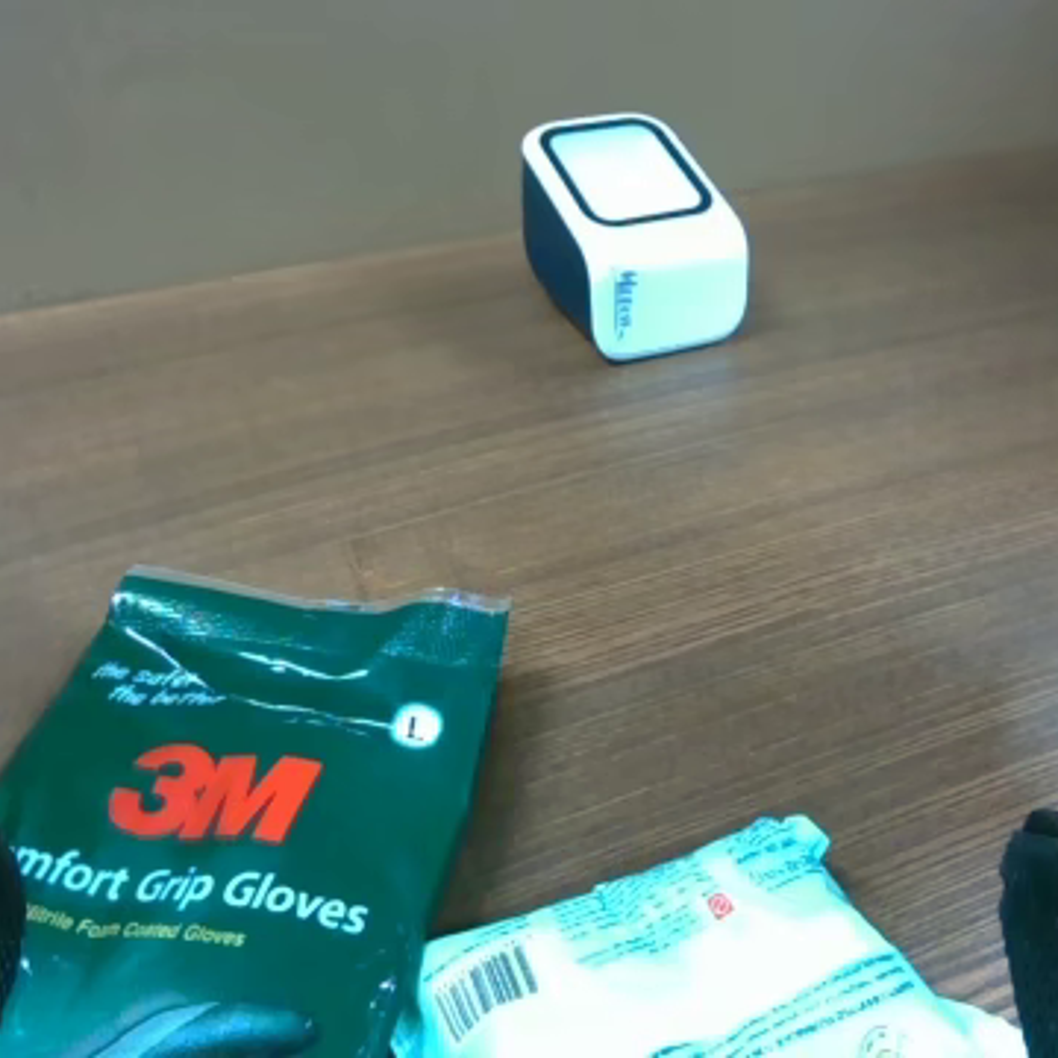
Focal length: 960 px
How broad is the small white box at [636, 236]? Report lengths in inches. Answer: 4.4
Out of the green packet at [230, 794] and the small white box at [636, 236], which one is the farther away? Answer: small white box
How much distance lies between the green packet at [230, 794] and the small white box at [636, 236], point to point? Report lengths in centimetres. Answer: 32.3
